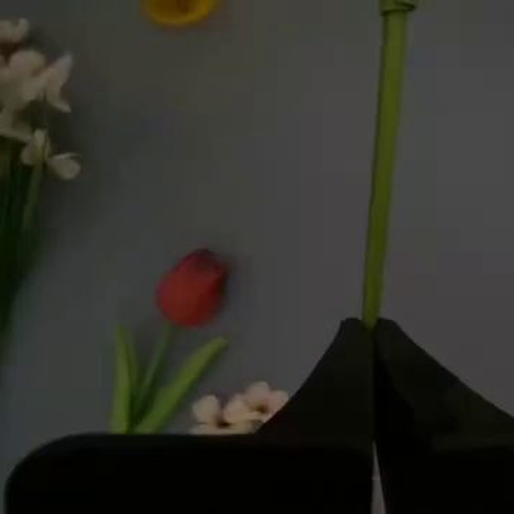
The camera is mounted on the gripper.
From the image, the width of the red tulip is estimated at 43 mm.
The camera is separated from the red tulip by 257 mm.
